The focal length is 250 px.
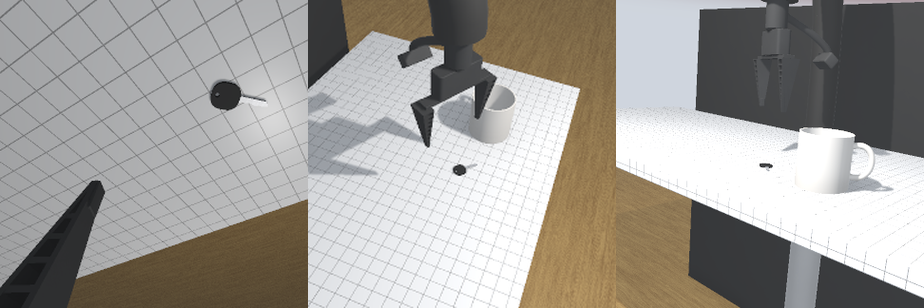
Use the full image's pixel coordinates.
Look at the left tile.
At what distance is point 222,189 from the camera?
0.932 ft

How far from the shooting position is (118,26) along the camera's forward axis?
185 millimetres

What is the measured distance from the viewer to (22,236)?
1.271ft

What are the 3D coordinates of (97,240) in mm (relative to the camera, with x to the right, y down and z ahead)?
(-73, 119, 380)

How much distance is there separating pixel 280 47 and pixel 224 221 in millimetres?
227

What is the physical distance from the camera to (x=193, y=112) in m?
0.22

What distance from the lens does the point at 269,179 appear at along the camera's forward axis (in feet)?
0.87

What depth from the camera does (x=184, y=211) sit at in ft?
1.04

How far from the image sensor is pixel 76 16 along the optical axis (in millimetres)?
186

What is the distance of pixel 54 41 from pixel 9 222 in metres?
0.26

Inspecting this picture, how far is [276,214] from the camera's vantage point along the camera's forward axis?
1.51 m

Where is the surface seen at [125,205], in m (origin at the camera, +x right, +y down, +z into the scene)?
(-0.031, 0.062, 0.322)
